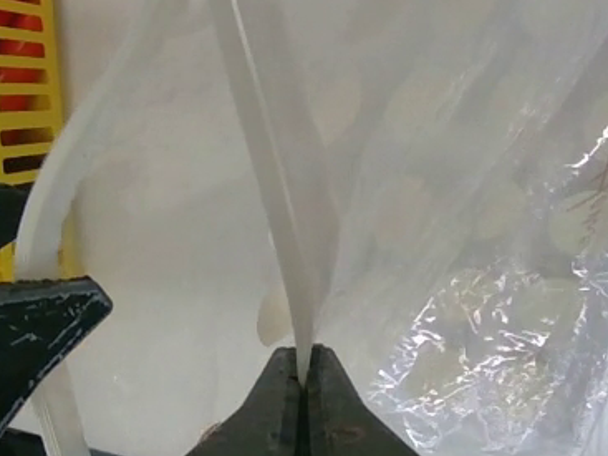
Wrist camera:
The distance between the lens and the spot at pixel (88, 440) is 0.471 meters.
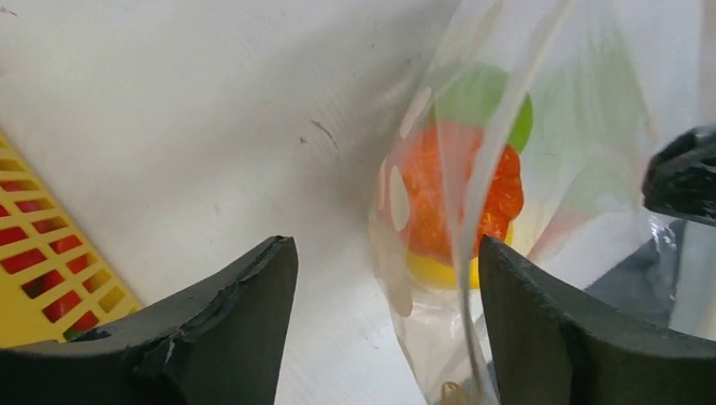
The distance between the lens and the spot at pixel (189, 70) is 0.319 meters.
